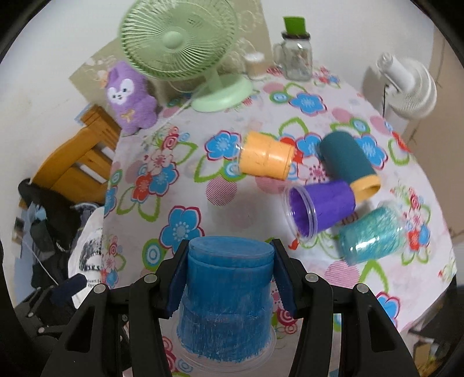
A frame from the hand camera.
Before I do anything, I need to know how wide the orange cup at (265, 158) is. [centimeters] about 7.2 centimeters
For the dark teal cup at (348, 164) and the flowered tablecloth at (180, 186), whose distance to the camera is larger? the flowered tablecloth
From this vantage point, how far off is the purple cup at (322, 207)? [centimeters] about 17.7 centimeters
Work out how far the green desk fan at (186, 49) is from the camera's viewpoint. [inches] about 8.6 inches
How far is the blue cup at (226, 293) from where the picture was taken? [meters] about 0.078 meters
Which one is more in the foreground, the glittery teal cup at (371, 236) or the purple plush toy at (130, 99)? the glittery teal cup
